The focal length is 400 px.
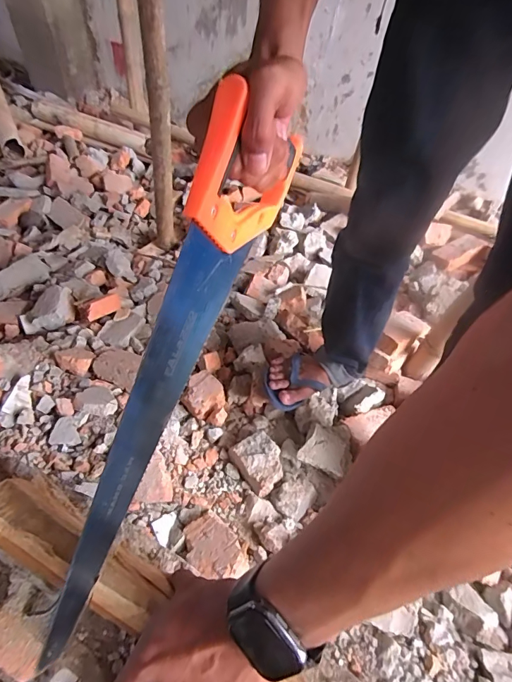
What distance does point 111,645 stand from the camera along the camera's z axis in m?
0.310

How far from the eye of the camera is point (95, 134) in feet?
6.110

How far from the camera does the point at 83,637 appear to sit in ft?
1.015

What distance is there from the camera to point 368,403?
888 mm

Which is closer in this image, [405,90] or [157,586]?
[157,586]

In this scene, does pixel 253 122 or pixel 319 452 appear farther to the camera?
pixel 319 452

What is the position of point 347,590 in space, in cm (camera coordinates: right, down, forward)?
(4.5, 12.6, 20.0)

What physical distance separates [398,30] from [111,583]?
615mm

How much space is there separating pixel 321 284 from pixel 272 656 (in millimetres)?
1033

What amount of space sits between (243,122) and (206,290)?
12.1cm

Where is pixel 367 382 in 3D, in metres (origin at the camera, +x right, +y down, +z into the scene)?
(0.262, 0.104, 0.982)

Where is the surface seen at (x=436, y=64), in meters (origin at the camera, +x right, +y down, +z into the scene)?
(0.186, -0.286, 0.451)

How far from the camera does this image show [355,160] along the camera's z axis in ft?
4.872

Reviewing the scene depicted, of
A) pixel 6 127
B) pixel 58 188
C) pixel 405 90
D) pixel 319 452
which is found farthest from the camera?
pixel 6 127

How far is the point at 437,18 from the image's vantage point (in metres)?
0.428

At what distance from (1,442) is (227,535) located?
0.426 meters

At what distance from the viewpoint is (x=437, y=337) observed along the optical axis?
898 millimetres

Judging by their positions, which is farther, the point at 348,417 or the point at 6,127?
the point at 6,127

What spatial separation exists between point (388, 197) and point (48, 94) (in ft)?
6.745

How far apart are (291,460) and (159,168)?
0.914m

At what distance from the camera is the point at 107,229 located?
1.409 m

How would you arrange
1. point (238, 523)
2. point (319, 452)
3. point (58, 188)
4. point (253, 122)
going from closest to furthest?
point (253, 122) < point (238, 523) < point (319, 452) < point (58, 188)

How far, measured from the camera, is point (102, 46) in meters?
1.965
